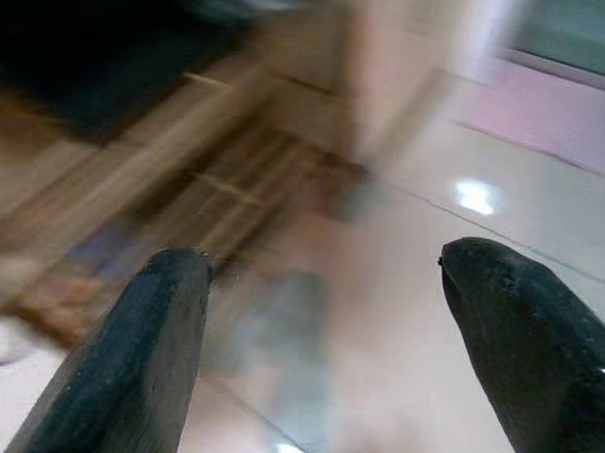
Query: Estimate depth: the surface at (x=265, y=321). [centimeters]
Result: 83.7
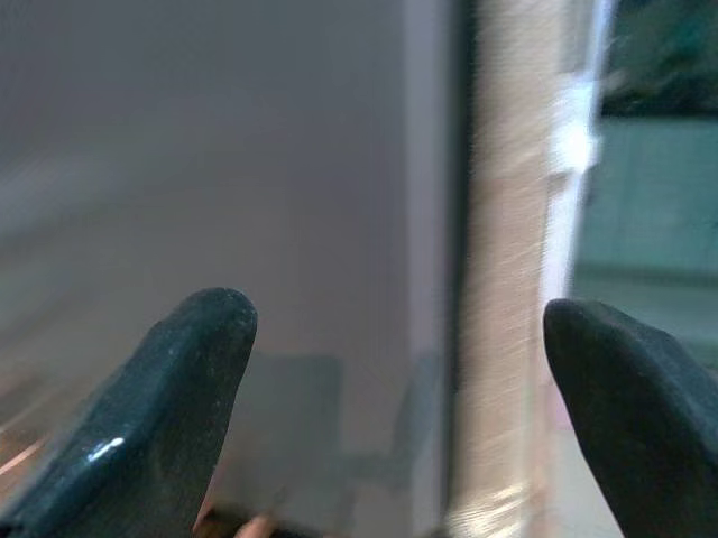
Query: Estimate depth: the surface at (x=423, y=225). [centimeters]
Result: 15.3
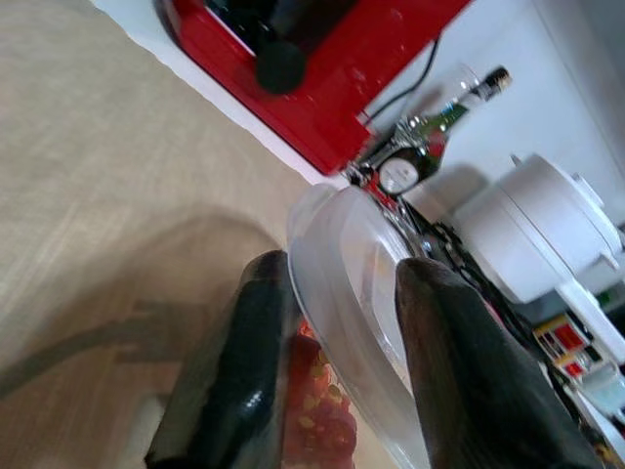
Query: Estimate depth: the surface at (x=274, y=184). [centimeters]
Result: 32.7
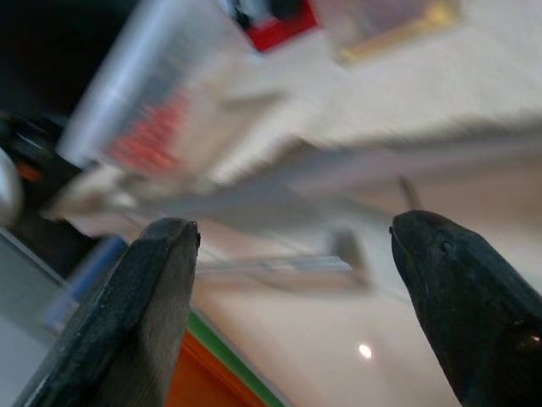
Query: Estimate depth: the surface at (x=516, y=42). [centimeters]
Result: 14.3
